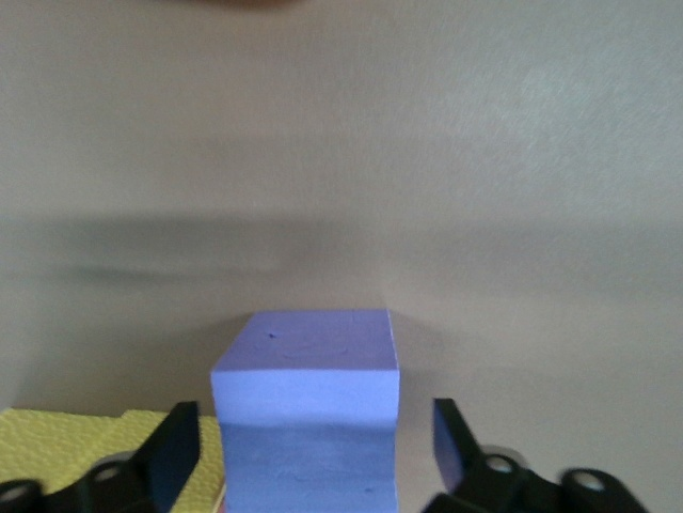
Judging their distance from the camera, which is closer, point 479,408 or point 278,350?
point 278,350

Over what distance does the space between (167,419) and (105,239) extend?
93 millimetres

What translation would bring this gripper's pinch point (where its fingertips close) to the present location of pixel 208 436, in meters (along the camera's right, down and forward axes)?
(-0.053, 0.024, 0.029)

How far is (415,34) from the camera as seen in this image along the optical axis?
0.531 ft

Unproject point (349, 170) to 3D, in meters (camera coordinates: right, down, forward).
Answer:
(0.002, -0.036, 0.172)

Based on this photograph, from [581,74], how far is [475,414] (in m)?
0.153

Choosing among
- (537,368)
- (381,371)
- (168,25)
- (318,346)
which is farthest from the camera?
(537,368)

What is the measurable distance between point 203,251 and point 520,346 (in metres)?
0.148

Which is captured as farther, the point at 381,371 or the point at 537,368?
the point at 537,368

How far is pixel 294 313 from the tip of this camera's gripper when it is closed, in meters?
0.042

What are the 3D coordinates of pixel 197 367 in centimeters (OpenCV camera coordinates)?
(-6.9, 5.1, 19.3)

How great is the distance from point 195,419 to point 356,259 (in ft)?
0.289

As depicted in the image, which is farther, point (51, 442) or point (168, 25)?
point (51, 442)

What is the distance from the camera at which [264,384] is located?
126 mm

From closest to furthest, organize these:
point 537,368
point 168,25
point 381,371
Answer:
point 381,371, point 168,25, point 537,368

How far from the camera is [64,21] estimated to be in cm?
16.7

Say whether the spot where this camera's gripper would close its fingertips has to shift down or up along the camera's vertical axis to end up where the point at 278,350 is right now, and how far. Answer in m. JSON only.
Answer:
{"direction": "up", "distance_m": 0.028}

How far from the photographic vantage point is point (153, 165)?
17.6 centimetres

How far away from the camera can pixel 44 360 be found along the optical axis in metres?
0.197

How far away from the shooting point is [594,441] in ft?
0.633

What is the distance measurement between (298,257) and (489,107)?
100 millimetres

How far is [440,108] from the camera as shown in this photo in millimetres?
167

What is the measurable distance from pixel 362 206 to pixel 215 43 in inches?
3.48

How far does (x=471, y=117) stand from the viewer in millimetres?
167

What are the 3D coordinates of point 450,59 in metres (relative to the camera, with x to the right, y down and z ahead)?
(0.042, -0.079, 0.163)

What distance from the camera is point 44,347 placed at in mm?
196

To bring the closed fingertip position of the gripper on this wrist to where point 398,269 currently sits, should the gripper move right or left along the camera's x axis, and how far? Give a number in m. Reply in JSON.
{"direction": "right", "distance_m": 0.034}
